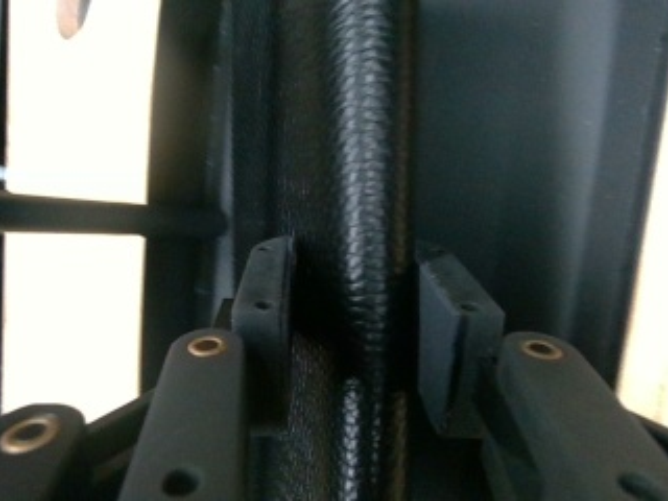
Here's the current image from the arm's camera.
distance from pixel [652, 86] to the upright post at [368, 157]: 3.0 inches
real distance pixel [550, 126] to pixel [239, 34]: 4.8 inches
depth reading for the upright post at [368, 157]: 3.7 inches
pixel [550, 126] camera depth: 5.0 inches
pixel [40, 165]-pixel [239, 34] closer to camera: Pixel [239, 34]
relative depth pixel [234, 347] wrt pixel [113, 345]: -6.8 inches
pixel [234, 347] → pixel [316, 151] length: 2.1 inches
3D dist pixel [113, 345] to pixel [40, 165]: 5.3 inches
